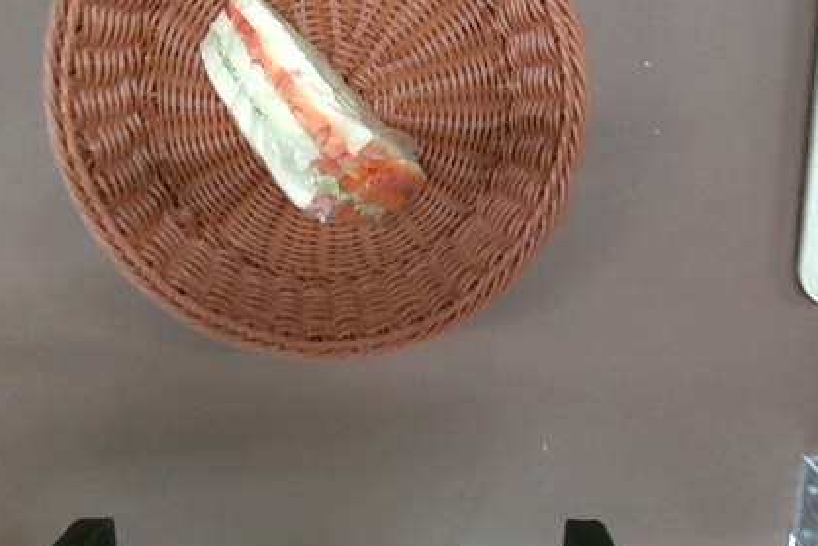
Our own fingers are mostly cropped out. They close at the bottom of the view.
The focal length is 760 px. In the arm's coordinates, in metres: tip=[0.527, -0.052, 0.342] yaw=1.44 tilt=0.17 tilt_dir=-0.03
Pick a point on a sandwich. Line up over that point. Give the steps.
Sandwich: at (310, 102)
Where the gripper would land: (369, 193)
Gap right in the image ≈ -0.025 m
Gap up in the image ≈ 0.067 m
Image right, in the arm's axes = (cos(yaw), sin(yaw)) = (cos(1.44), sin(1.44)) = (0.130, 0.991)
Image up, in the arm's axes = (-sin(yaw), cos(yaw)) = (-0.991, 0.130)
Move = gap right × image right + gap up × image up = -0.025 × (0.130, 0.991) + 0.067 × (-0.991, 0.130) = (-0.070, -0.016) m
Target = tip + move = (0.527, -0.052) + (-0.070, -0.016) = (0.457, -0.068) m
Distance to move = √((-0.070)² + (-0.016)²) = 0.072 m
Already lined up (within 0.02 m)? 0.072 ≥ 0.02, so no
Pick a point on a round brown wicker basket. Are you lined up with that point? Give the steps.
Round brown wicker basket: at (134, 227)
Where the gripper would land: (369, 193)
Gap right in the image ≈ -0.137 m
Gap up in the image ≈ -0.008 m
Image right, in the arm's axes = (cos(yaw), sin(yaw)) = (cos(1.44), sin(1.44)) = (0.130, 0.991)
Image up, in the arm's axes = (-sin(yaw), cos(yaw)) = (-0.991, 0.130)
Move = gap right × image right + gap up × image up = -0.137 × (0.130, 0.991) + (-0.008) × (-0.991, 0.130) = (-0.010, -0.137) m
Target = tip + move = (0.527, -0.052) + (-0.010, -0.137) = (0.517, -0.189) m
Distance to move = √((-0.010)² + (-0.137)²) = 0.137 m
Lined up (within 0.02 m)? 0.137 ≥ 0.02, so no
